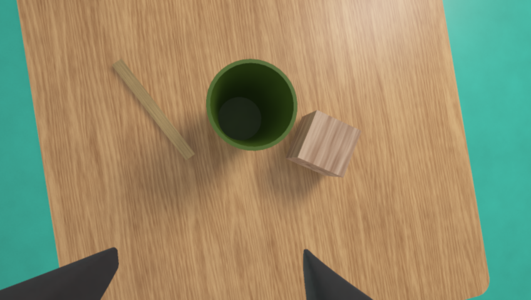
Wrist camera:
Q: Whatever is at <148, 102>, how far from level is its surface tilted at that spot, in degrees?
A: 0
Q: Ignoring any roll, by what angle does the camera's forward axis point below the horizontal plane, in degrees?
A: 79
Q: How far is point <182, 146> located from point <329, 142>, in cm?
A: 13
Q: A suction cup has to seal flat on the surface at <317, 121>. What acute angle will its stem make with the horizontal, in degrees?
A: 90
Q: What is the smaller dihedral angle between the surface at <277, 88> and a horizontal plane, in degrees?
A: 83
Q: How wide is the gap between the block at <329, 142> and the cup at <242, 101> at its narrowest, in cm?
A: 3
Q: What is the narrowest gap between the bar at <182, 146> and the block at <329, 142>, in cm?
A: 9
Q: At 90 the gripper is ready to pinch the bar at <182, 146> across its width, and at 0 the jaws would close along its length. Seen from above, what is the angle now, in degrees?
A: 52
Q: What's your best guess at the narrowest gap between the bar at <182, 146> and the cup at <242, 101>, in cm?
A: 3
